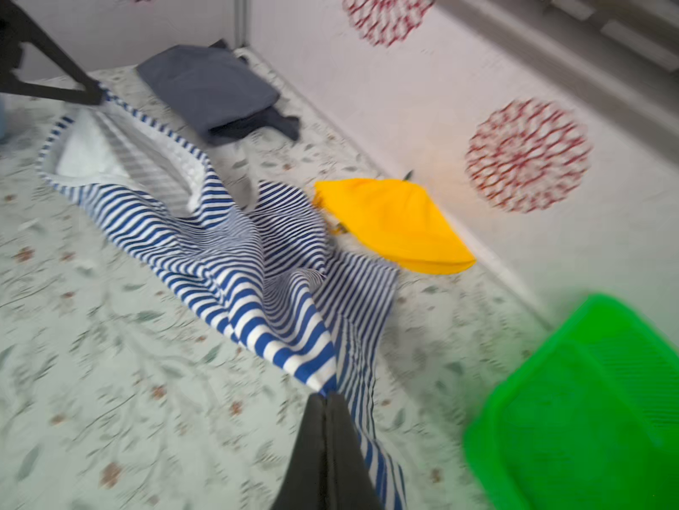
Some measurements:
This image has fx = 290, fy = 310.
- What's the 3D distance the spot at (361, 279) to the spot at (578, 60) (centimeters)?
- Approx. 39.7 centimeters.
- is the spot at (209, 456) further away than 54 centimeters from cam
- Nope.
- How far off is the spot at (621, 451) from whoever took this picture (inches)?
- Approx. 17.3 inches.
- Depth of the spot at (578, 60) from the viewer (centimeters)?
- Approx. 38.2 centimeters.
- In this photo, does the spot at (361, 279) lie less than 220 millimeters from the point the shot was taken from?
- Nope.
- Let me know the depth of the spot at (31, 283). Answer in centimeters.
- Approx. 33.5 centimeters.
